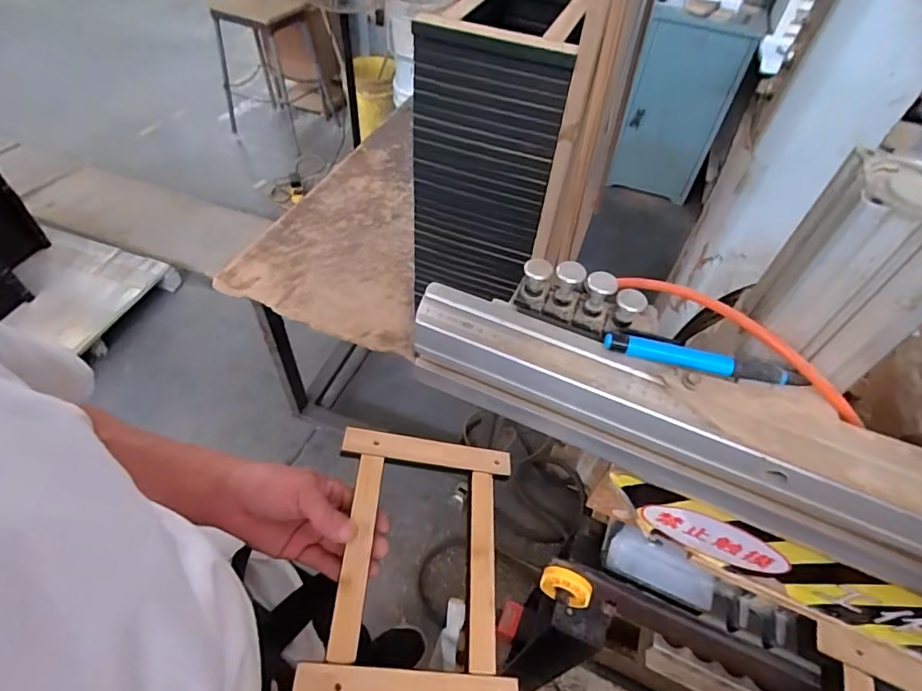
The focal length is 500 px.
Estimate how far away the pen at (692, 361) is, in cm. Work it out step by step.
Opposite edges: (602, 337), (807, 383)
True size across the view ≈ 13.3 cm
Size in the image = sqrt((807 - 602)^2 + (383 - 337)^2) = 210 px
Distance = focal length * true size / size in the image = 500 * 13.3 / 210 = 31.7 cm
